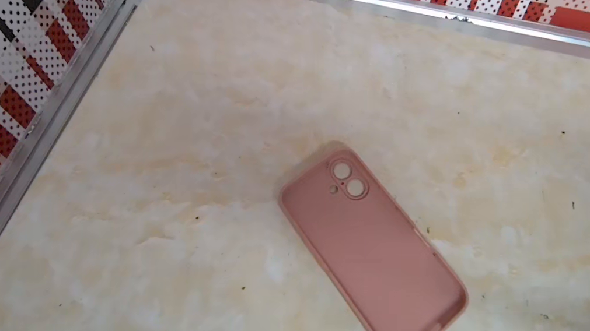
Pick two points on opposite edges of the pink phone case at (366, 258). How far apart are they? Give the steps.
Physical size: about 7.5 cm
Opposite edges: (334, 284), (412, 222)
Apparent size = sqrt((412 - 334)^2 + (284 - 222)^2) = 100 px
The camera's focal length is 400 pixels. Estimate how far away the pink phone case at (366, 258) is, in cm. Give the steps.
Depth = focal length * physical size / apparent size = 400 * 7.5 / 100 = 30.0 cm
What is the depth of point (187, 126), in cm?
34.1
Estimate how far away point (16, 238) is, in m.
0.289
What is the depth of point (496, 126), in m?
0.364
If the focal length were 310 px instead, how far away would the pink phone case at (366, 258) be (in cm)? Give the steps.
Depth = focal length * physical size / apparent size = 310 * 7.5 / 100 = 23.2 cm
